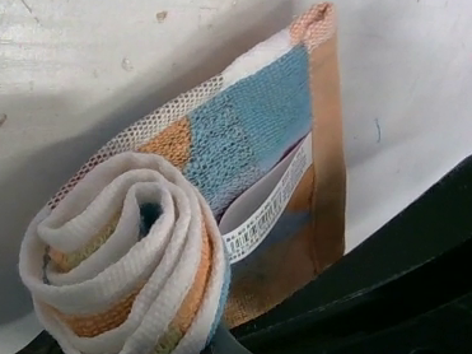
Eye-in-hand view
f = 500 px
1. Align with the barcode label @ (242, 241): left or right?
Hmm, right.
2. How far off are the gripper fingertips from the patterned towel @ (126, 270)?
About 46mm from the patterned towel @ (126, 270).
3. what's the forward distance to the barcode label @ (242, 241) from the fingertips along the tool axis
Estimated 23mm.
